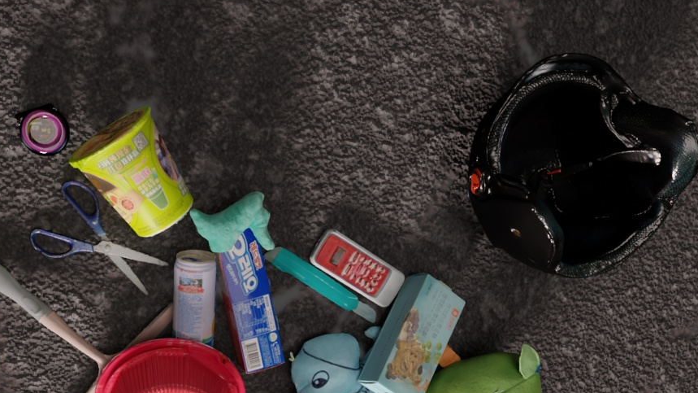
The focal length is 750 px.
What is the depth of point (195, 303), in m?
0.908
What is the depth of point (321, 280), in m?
0.996
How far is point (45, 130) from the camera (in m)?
0.849
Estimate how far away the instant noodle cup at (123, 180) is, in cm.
87.5
